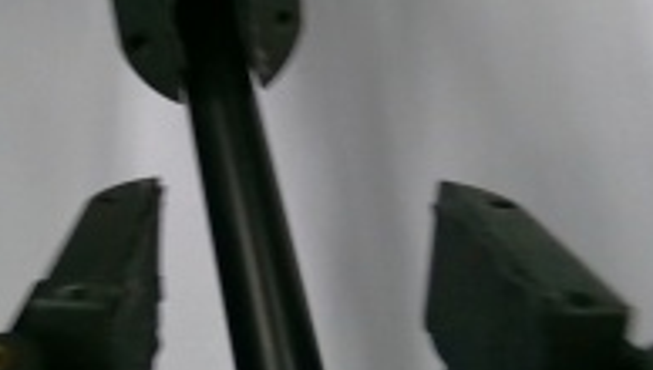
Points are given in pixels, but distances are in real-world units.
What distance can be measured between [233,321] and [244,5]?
0.161 feet

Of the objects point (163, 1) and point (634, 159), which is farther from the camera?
point (634, 159)

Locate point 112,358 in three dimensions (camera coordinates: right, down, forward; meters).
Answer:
(-0.022, 0.018, 0.072)

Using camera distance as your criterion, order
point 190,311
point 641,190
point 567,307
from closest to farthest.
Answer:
point 567,307
point 190,311
point 641,190

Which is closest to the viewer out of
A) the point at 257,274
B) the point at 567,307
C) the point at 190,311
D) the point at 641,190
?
the point at 567,307

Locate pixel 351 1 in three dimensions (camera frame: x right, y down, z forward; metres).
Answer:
(0.007, -0.058, 0.233)

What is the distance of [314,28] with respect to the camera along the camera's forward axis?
229mm

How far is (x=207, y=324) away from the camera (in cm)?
19.3

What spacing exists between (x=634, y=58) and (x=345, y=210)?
0.326ft

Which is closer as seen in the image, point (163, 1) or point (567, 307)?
point (567, 307)

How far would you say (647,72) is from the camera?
229 mm

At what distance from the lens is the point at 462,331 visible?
9.0cm

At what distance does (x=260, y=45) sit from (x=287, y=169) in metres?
0.097

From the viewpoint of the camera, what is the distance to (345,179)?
0.211m

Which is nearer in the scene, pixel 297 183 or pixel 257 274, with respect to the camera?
pixel 257 274

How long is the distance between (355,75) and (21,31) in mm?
106

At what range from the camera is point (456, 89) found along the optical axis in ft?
0.733

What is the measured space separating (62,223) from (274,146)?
0.065 meters

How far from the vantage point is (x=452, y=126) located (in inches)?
8.62

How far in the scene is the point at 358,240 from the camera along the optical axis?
204 millimetres

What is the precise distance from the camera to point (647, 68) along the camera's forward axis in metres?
0.230

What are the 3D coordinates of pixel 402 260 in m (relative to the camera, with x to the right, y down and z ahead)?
(0.020, 0.020, 0.203)
